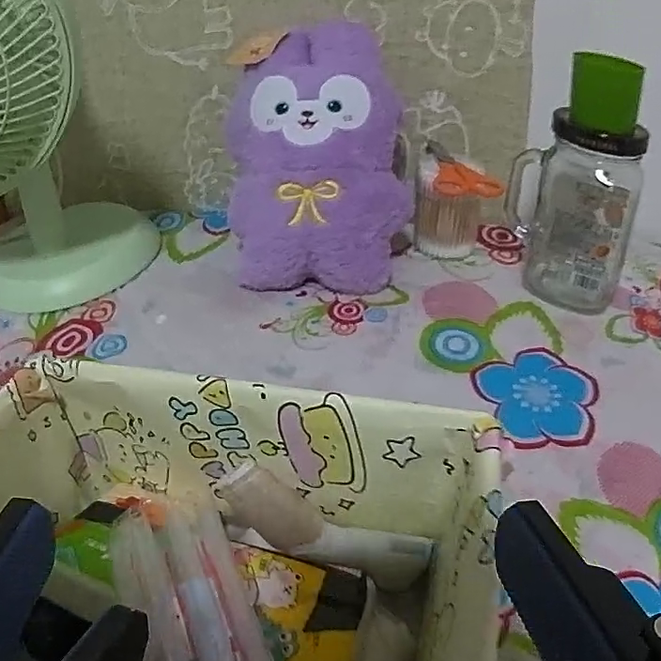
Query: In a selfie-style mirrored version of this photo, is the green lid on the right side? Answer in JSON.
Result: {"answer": "no"}
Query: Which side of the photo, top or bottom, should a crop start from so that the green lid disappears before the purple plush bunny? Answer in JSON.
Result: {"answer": "top"}
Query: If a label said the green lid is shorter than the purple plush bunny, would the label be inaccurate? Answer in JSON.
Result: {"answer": "no"}
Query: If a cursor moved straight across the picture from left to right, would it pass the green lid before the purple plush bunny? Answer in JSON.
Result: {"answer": "no"}
